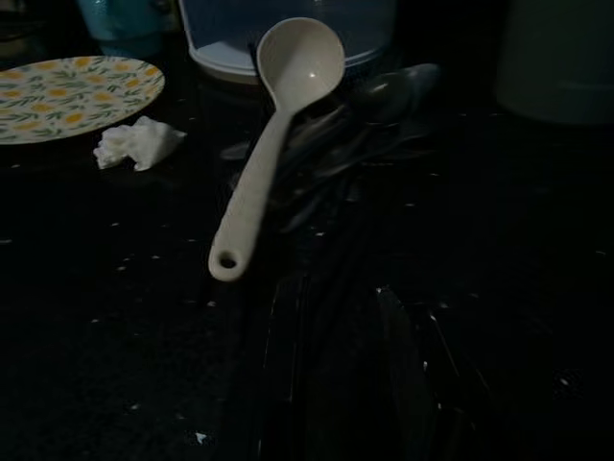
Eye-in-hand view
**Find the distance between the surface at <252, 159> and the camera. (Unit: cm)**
~22.1 centimetres

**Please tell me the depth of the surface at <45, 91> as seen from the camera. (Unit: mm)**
~385 millimetres

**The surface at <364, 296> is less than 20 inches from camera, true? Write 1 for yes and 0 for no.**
1

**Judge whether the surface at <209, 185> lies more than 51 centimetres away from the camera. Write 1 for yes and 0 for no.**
0

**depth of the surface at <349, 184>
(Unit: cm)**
~25.1 centimetres

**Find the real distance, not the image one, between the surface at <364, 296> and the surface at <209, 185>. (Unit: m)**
~0.135 metres

